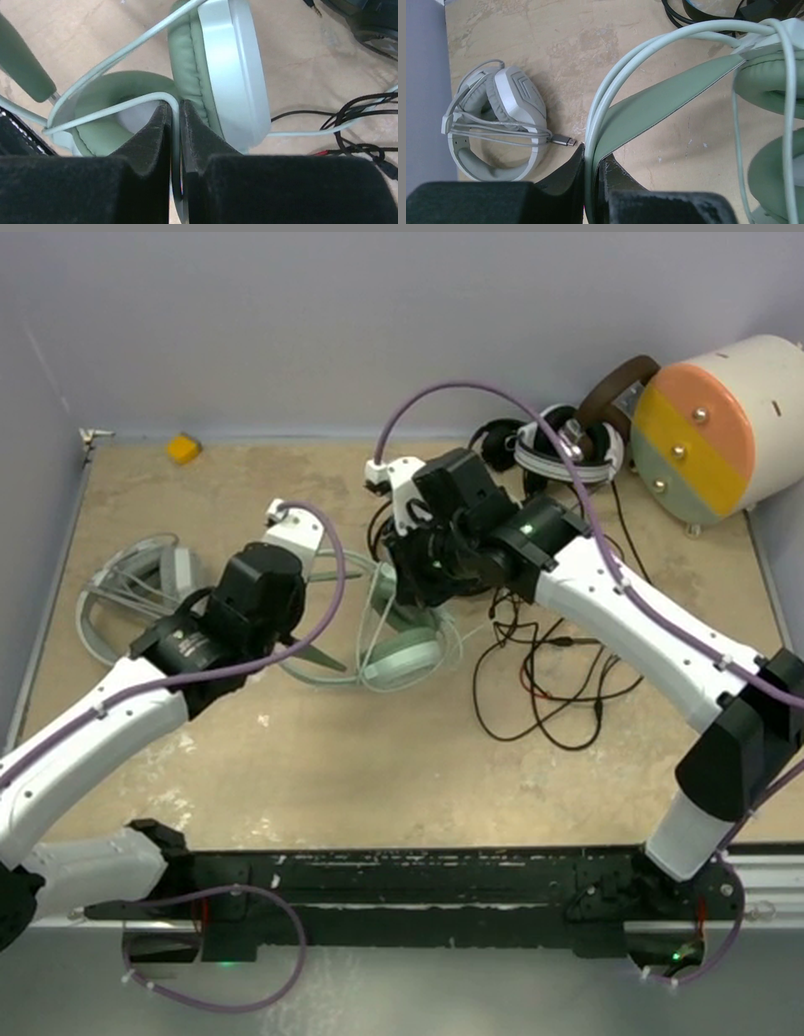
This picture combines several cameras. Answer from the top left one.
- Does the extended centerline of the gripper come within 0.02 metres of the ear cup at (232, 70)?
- no
